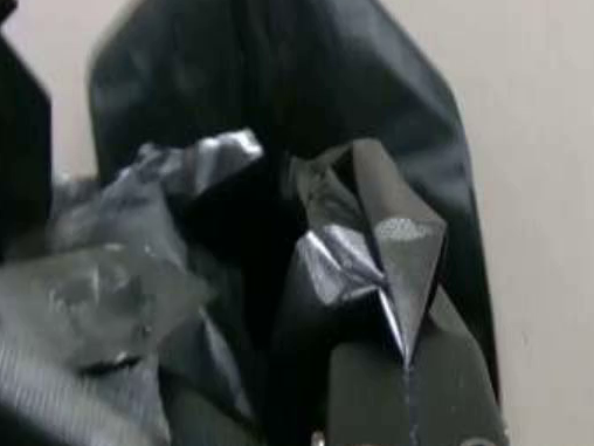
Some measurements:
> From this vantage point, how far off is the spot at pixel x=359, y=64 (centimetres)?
roughly 44.1 centimetres
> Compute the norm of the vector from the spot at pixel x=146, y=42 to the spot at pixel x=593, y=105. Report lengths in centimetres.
roughly 37.1 centimetres
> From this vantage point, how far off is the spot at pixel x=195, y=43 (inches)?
roughly 18.7 inches
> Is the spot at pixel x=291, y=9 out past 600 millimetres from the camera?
no
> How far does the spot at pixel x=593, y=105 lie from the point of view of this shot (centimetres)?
roughly 46.0 centimetres
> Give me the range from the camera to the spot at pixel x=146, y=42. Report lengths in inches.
roughly 18.9 inches
